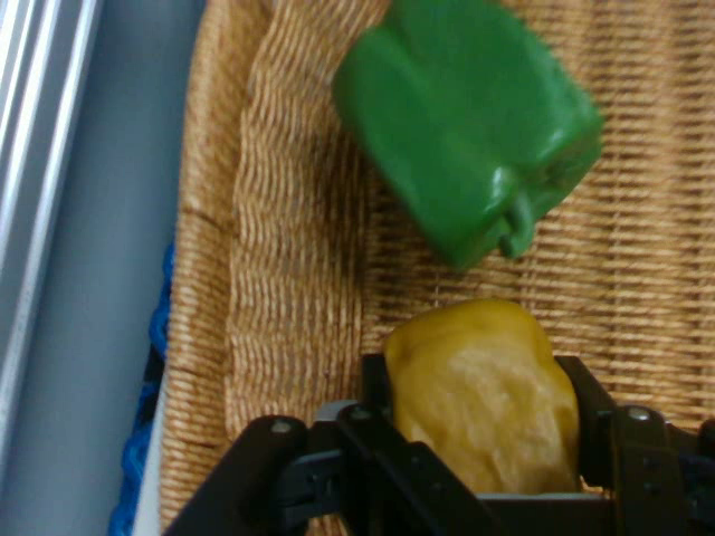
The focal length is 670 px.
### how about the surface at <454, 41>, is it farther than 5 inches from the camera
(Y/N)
Y

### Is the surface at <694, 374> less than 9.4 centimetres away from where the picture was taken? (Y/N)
N

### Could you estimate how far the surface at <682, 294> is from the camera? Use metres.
Somewhere near 0.226 metres.

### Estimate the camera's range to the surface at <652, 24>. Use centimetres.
23.6 centimetres.

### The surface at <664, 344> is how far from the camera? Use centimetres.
It's roughly 22.5 centimetres from the lens.

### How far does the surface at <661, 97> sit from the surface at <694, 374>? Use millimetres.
94 millimetres

